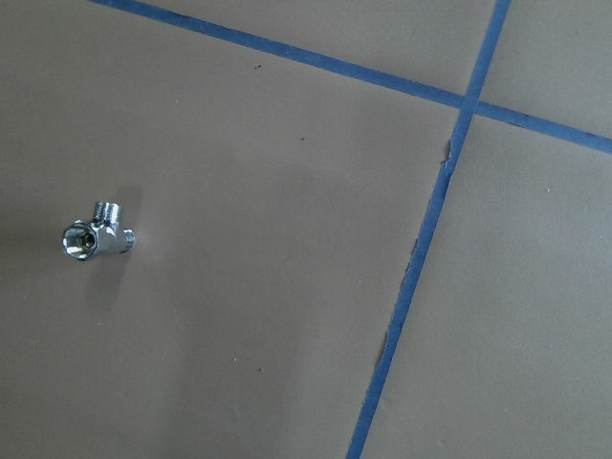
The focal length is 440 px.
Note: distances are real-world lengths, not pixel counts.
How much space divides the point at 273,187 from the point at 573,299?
23.4 cm

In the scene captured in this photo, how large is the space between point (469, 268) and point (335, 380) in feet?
0.426

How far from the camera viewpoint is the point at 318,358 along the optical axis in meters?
0.332

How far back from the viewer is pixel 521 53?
324mm

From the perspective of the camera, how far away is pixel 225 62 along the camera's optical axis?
13.37 inches

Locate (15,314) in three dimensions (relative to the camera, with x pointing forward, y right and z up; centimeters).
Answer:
(34.8, -23.0, -6.8)

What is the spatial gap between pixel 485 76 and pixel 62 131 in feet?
1.072

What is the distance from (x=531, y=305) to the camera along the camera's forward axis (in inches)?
12.67

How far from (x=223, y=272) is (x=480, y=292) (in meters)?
0.192

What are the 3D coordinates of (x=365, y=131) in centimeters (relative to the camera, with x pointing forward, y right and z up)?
(33.1, 4.4, 7.2)

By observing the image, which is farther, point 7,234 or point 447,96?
point 7,234

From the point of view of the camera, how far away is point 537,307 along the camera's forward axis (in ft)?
1.054

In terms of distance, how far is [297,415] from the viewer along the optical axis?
13.07 inches

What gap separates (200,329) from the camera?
0.338 meters

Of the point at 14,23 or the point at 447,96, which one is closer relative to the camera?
the point at 447,96

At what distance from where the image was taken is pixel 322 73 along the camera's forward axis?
1.096ft

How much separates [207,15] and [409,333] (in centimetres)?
28.6

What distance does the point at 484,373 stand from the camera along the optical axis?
0.323 meters

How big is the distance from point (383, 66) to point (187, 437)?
1.043ft

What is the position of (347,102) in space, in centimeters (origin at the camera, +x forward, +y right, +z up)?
(33.3, 3.0, 9.4)
